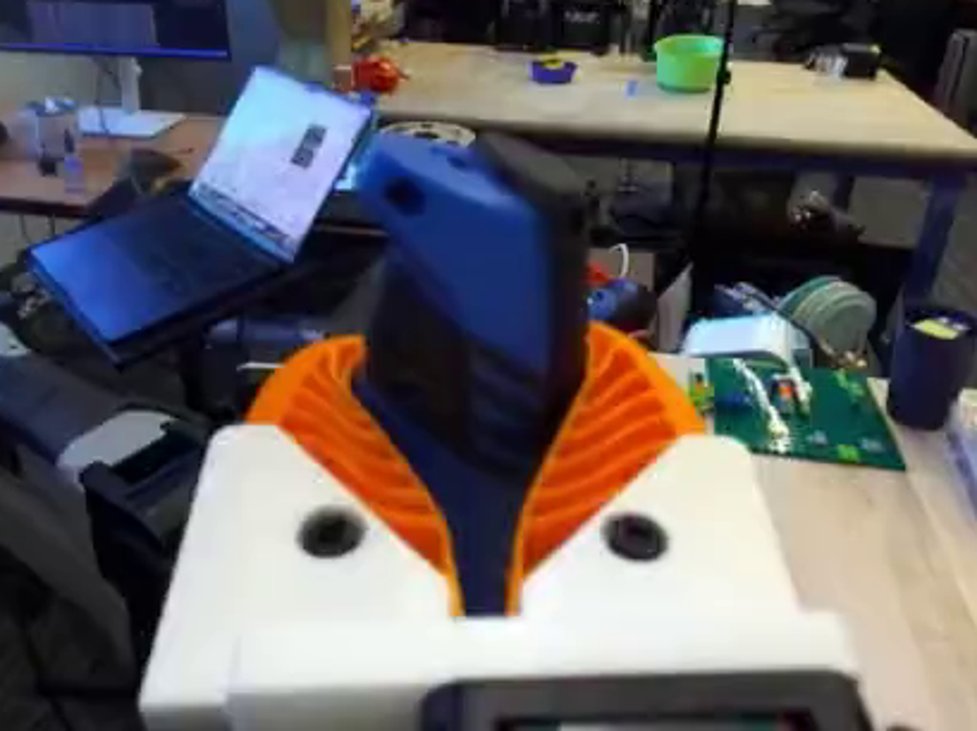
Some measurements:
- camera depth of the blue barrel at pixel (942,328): 79.1 centimeters
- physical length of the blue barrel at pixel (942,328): 11.6 centimeters
